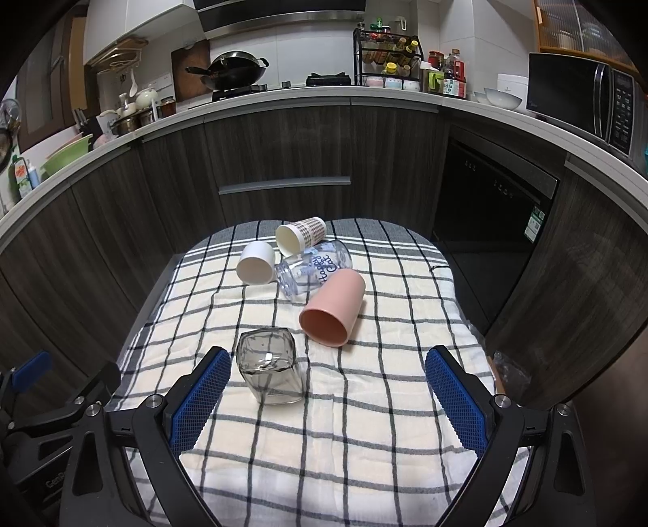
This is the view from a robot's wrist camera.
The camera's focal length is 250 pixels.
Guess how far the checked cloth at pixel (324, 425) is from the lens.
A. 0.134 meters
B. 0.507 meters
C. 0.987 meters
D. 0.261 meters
D.

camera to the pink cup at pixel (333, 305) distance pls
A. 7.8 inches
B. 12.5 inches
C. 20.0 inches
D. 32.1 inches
B.

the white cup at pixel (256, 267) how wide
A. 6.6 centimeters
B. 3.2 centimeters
A.

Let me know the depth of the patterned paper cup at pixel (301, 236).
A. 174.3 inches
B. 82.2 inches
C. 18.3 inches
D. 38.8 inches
C.

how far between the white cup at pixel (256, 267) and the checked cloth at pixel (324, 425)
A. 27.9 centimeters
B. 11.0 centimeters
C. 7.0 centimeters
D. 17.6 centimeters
A.

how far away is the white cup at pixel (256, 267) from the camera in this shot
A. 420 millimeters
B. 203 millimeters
A.

